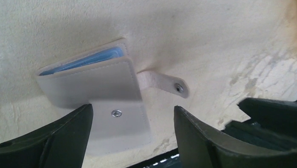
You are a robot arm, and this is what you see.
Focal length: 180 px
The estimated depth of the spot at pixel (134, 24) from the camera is six inches.
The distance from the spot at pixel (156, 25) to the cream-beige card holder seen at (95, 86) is three inches.
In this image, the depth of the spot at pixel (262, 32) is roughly nine inches.
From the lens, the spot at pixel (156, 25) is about seven inches away.
